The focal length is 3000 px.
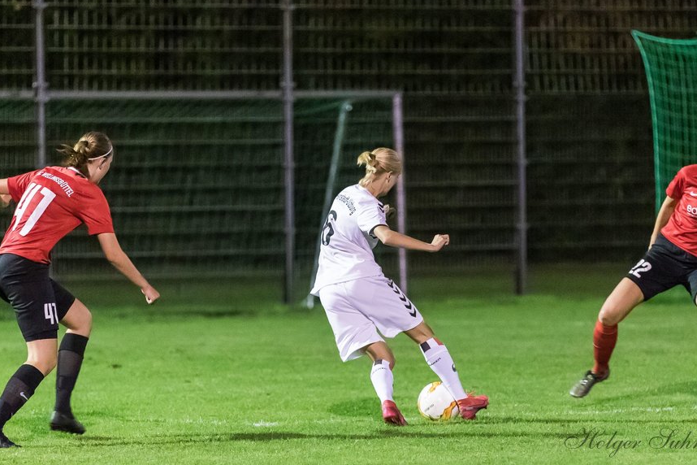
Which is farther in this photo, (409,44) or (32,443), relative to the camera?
(409,44)

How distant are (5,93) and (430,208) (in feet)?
26.9

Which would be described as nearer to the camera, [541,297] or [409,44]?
[541,297]

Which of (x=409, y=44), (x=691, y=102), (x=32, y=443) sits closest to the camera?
(x=32, y=443)

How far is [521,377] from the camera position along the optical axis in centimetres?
2100

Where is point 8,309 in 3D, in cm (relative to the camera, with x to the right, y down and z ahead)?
(-387, 87, 3415)

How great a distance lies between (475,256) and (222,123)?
12.2 feet

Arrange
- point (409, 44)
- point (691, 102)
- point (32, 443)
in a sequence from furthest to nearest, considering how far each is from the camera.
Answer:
point (409, 44)
point (691, 102)
point (32, 443)

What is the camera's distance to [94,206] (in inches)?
622

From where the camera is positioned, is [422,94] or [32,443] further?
[422,94]

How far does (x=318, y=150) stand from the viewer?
37518 millimetres

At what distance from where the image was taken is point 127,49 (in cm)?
3577

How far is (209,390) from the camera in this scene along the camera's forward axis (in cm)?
2006

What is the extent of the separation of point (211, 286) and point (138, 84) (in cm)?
475

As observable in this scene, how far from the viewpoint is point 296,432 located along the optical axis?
16.3m

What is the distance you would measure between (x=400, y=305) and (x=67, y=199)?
2.11 meters

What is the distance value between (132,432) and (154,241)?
19767 mm

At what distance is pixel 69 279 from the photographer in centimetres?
3559

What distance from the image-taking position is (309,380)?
69.0 ft

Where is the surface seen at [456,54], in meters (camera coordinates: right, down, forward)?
(1.46, -2.42, 40.77)

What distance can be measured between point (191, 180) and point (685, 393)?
1817 cm

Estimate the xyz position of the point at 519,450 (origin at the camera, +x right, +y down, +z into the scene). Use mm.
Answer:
(842, 1073, 14741)

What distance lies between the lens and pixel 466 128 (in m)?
39.2
